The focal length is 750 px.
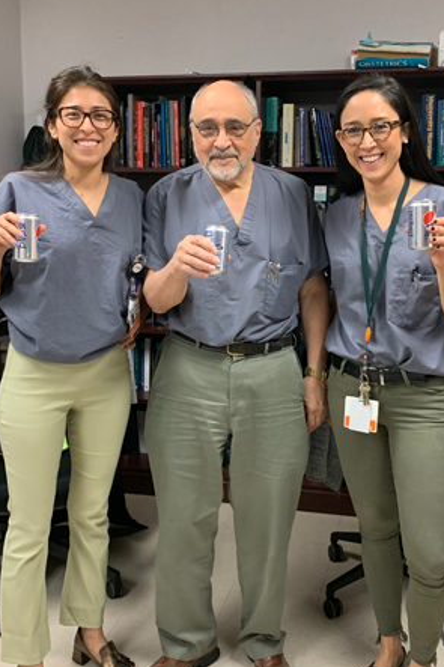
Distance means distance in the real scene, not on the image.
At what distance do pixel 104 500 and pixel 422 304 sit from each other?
972 millimetres

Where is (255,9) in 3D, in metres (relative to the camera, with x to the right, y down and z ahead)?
(0.15, -1.49, 3.41)

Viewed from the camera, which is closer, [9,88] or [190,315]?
[190,315]

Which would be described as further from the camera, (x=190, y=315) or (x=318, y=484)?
(x=318, y=484)

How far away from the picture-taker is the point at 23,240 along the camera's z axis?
1616mm

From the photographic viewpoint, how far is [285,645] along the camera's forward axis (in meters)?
2.27

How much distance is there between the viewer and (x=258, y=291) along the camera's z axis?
1852 mm

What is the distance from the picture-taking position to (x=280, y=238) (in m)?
1.89

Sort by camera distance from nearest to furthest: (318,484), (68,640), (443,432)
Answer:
(443,432) < (68,640) < (318,484)

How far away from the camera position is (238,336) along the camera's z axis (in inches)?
73.1

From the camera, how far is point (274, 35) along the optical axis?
3.42m

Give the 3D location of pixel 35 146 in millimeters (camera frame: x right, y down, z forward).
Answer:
(-877, -877, 3500)

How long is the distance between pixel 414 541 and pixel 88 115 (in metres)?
1.27

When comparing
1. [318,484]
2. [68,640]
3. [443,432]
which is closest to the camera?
[443,432]

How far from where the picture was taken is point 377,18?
330 centimetres

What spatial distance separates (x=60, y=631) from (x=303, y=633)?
0.75 meters

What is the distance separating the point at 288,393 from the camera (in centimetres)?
193

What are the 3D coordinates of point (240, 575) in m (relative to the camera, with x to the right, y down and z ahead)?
(0.05, 0.67, 2.08)

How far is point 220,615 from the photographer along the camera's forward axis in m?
2.41

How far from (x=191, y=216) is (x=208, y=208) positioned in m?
0.05

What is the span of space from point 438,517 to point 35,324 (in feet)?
3.47

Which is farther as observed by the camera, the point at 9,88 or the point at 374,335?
the point at 9,88

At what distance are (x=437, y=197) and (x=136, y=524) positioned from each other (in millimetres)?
1796
